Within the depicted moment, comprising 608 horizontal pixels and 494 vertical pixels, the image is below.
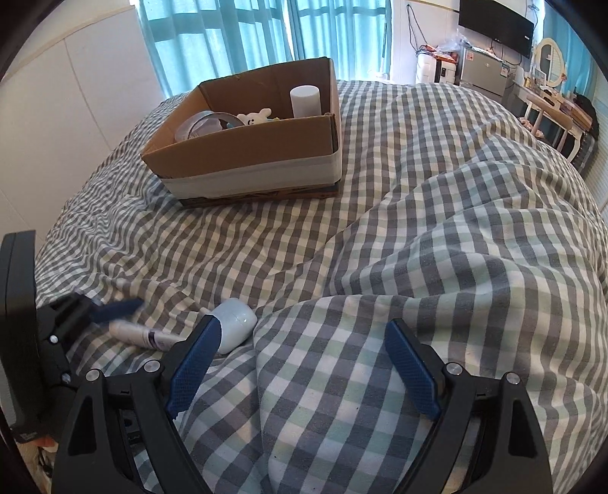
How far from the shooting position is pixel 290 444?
0.257 feet

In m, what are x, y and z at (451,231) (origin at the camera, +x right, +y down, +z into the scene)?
(0.101, -0.016, 0.138)

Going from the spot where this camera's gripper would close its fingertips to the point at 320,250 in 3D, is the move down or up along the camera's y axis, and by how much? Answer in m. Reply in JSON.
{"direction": "up", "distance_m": 0.041}

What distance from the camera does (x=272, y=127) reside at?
0.586 ft

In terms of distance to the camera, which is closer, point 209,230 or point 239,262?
point 239,262

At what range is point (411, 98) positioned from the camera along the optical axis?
280 mm

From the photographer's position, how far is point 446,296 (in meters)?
0.100

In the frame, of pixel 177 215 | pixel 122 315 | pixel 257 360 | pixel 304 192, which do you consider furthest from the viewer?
pixel 177 215

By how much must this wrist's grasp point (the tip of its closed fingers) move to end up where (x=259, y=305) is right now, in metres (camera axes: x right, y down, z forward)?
(-0.041, 0.008, 0.076)

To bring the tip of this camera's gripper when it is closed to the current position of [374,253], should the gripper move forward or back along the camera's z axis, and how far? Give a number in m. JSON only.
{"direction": "forward", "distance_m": 0.056}

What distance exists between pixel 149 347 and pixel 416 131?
387mm

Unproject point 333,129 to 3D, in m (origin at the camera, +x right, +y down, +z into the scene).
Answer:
(0.025, -0.108, 0.180)

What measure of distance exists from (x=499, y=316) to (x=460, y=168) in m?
0.171

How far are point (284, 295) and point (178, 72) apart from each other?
1248 millimetres

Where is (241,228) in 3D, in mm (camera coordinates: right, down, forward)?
(-72, -31, 263)

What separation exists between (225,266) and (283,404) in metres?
0.159

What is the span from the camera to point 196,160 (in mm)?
210

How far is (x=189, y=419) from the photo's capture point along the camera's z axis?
9.4 centimetres

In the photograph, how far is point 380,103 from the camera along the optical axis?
0.307 meters

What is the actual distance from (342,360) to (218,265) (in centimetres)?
16.9

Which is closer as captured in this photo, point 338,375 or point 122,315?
point 338,375

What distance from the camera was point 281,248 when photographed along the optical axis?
0.790 feet

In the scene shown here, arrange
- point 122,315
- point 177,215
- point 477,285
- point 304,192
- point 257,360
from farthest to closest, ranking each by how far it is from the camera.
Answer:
point 177,215
point 304,192
point 122,315
point 257,360
point 477,285

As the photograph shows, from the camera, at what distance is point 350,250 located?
202 mm

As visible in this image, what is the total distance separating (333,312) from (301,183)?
0.514ft

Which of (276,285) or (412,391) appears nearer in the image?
(412,391)

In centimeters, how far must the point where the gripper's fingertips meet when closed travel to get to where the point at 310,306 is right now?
1.8
